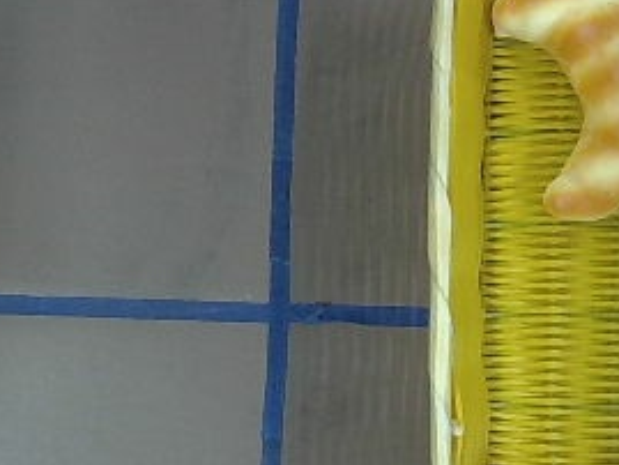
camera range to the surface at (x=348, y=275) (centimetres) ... 53
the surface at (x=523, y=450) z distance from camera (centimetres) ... 52
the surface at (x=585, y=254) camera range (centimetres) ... 53
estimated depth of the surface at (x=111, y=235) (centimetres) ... 52
